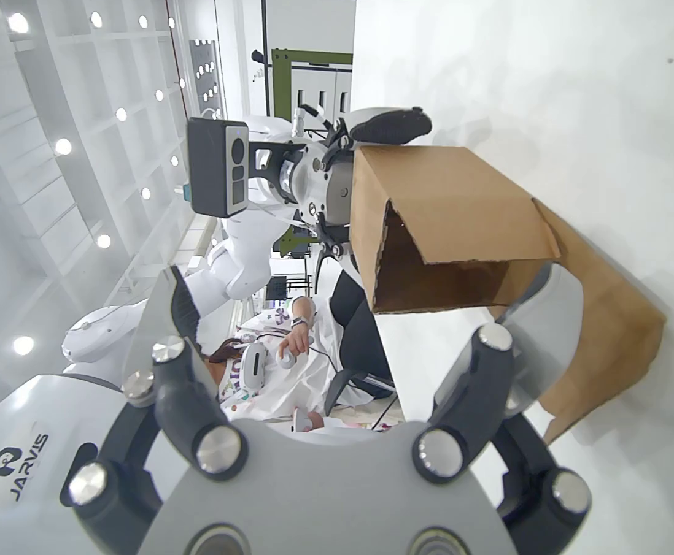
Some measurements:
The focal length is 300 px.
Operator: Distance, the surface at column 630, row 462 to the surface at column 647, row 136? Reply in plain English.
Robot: About 123 millimeters apart.
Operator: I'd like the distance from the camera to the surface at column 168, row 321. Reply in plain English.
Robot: Depth: 94 millimeters.
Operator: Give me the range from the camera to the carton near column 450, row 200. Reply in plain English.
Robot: 140 millimeters from the camera.
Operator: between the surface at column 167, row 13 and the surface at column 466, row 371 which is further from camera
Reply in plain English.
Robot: Farther: the surface at column 167, row 13
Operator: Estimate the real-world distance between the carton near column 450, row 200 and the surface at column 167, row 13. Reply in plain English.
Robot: The distance is about 8176 millimeters.
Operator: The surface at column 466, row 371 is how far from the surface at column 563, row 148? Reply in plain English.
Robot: I'd say 117 millimeters.
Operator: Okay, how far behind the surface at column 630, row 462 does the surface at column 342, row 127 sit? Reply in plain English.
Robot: It's 106 millimeters deeper.
